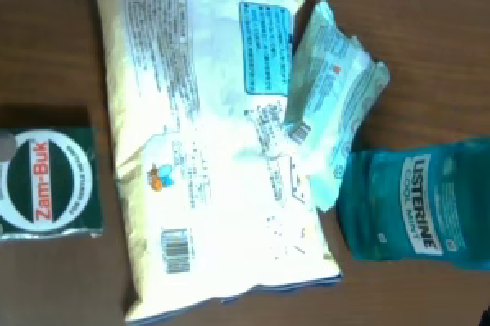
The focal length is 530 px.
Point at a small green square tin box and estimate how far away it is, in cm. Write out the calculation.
Pixel: (38, 159)
Edge pixels: (41, 129), (43, 238)
Apparent size = sqrt((43 - 41)**2 + (238 - 129)**2) = 109 px
Real size ~ 6.0 cm
Distance = focal length * real size / apparent size = 530 * 6.0 / 109 = 29.2 cm
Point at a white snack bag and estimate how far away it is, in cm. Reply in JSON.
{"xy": [197, 22], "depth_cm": 29.5}
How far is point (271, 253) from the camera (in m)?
0.305
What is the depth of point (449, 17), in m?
0.449
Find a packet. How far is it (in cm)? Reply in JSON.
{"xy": [340, 79], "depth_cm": 36.0}
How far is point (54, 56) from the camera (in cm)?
33.0
